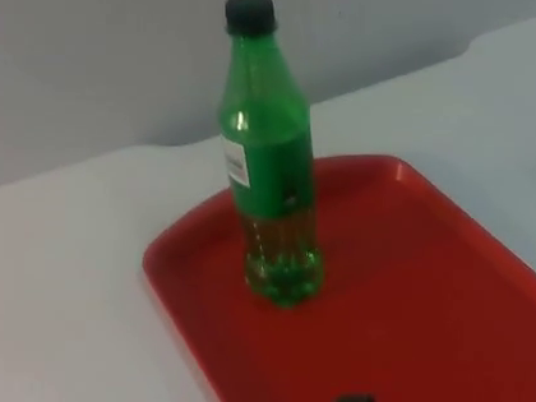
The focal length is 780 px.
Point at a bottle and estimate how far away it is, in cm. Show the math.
Pixel: (264, 109)
Edge pixels: (225, 152), (310, 145)
Apparent span = sqrt((310 - 225)^2 + (152 - 145)^2) = 85 px
Physical span ≈ 5.6 cm
Distance from the camera = focal length * physical span / apparent span = 780 * 5.6 / 85 = 51.4 cm
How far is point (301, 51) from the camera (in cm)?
82.2
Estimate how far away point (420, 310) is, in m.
0.601
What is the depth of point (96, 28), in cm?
69.3
